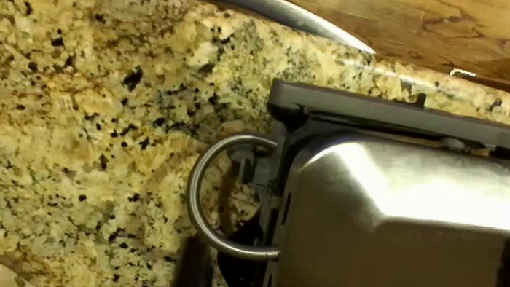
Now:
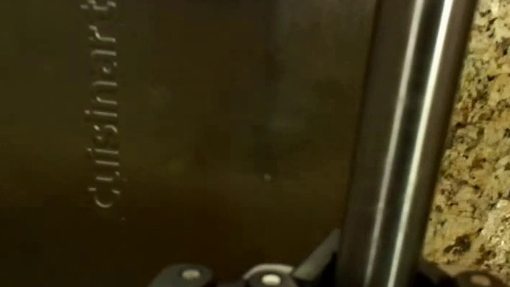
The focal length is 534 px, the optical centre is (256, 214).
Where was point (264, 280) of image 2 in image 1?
on the gripper
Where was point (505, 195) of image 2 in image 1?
out of view
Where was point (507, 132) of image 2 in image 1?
out of view
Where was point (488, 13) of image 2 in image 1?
out of view
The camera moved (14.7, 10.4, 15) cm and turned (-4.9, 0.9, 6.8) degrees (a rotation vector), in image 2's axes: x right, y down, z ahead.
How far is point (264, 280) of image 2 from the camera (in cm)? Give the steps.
In image 1: it moves with the camera, so can't triangulate
Depth by eye ≈ 12.5 cm
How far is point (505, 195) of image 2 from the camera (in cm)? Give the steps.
In image 1: out of view, so can't triangulate
Depth by eye ≈ 48.8 cm
